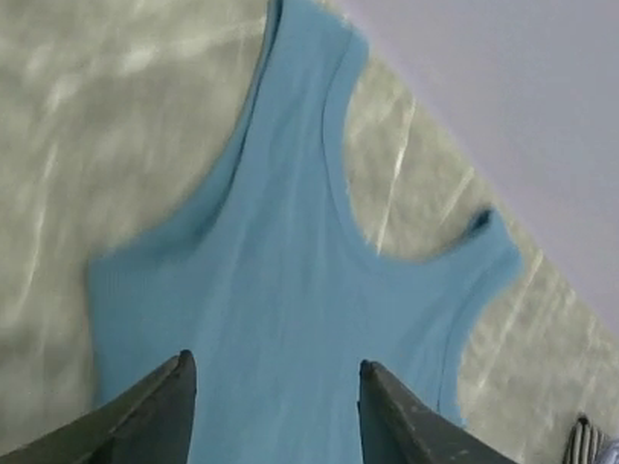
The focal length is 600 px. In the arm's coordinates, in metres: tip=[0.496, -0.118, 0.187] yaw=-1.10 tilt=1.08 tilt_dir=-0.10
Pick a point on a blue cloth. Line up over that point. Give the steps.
Blue cloth: at (262, 280)
Going straight down, the gripper lands at: (28, 326)
Offset right in the picture: about 0.134 m
Offset up in the picture: about 0.021 m
Picture right, in the arm's axes = (cos(yaw), sin(yaw)) = (cos(-1.10), sin(-1.10)) = (0.454, -0.891)
Picture up, in the arm's axes = (-sin(yaw), cos(yaw)) = (0.891, 0.454)
Move = offset right * picture right + offset up * picture up = 0.134 * (0.454, -0.891) + 0.021 * (0.891, 0.454) = (0.080, -0.110) m
New position = tip + move = (0.496, -0.118) + (0.080, -0.110) = (0.576, -0.228) m
Length of the move = sqrt(0.080^2 + (-0.110)^2) = 0.136 m
Lined up to begin with (within 0.02 m)? 0.136 >= 0.02, so no
